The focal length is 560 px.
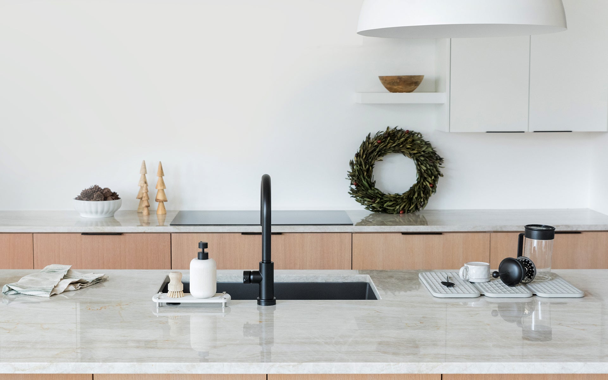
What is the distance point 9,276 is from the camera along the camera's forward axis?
2076 mm

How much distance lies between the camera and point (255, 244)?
10.6 feet

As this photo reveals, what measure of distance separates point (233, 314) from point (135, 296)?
1.27 ft

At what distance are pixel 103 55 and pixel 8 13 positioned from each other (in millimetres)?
653

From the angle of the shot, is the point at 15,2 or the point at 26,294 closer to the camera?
the point at 26,294

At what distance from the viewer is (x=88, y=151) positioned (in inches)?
146

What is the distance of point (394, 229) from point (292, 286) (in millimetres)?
1244

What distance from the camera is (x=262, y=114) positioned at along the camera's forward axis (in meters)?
3.73

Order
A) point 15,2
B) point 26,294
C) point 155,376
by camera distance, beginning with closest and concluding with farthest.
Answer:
1. point 155,376
2. point 26,294
3. point 15,2

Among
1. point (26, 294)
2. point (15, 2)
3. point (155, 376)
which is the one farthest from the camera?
point (15, 2)

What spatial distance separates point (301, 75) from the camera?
3709mm

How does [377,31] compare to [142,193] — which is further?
[142,193]

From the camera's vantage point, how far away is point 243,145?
3.75 metres

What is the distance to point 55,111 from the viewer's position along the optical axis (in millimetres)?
3678

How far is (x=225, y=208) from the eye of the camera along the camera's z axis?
12.4ft

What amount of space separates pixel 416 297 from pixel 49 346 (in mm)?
1110

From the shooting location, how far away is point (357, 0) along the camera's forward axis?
3.65 metres

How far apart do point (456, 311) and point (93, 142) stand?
2822 millimetres

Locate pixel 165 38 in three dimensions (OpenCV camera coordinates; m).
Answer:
(-0.91, -1.00, 3.66)

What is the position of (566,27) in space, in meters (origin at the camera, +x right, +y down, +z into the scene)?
(0.73, -0.45, 1.54)

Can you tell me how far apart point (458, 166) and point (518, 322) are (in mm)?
2315

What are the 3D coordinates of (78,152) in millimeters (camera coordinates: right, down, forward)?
(-1502, -252, 3705)

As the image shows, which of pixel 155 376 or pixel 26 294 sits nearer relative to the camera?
pixel 155 376
